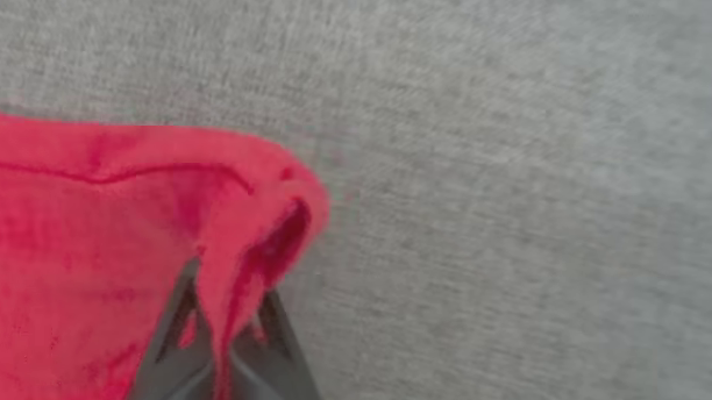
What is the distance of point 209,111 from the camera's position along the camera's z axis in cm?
10.8

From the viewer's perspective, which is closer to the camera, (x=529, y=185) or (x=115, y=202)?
(x=115, y=202)

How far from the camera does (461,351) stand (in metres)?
0.12

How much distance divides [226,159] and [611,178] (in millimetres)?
74

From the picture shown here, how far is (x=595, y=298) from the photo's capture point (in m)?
0.12

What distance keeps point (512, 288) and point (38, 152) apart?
0.09 meters

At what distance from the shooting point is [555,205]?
0.12m

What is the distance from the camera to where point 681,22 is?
0.13 metres

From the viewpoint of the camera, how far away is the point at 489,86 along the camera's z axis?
119 mm

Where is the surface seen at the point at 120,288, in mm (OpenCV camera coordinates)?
(-42, 17, 100)

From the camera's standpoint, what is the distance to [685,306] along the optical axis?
0.13 m

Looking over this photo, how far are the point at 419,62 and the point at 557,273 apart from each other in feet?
0.16

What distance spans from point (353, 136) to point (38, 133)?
0.194 feet

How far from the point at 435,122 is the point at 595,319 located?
1.87 inches

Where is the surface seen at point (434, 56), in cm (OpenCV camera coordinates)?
(1.5, -2.8, 11.7)

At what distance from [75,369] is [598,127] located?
10.9cm

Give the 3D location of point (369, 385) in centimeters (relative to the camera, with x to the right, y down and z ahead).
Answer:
(0.2, 3.5, 11.5)

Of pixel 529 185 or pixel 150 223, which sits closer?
pixel 150 223

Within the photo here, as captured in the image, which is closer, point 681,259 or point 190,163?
point 190,163

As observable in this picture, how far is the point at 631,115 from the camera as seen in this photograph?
0.410 ft

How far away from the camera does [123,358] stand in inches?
3.94
